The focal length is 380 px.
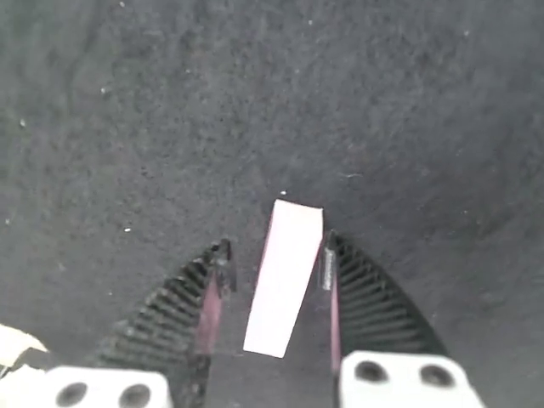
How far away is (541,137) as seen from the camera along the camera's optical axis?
10.9 centimetres

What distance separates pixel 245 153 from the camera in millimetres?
122

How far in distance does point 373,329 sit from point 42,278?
138 millimetres

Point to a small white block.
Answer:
[285,280]

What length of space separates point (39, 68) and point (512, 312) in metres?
0.181

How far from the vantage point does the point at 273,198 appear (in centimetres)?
12.9

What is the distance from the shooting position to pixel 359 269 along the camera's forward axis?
0.111m

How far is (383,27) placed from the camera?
100 millimetres

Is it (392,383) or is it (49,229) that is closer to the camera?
(392,383)

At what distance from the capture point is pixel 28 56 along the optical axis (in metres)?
0.114

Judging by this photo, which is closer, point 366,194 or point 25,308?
point 366,194

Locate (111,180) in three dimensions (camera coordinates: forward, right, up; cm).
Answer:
(13.3, -5.3, 0.6)

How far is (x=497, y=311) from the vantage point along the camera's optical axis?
14.4cm

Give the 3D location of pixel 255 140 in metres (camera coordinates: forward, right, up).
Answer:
(0.119, -0.004, 0.018)

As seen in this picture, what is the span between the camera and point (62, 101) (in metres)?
0.120

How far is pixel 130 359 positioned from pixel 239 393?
12.3cm

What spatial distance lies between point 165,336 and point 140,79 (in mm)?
72
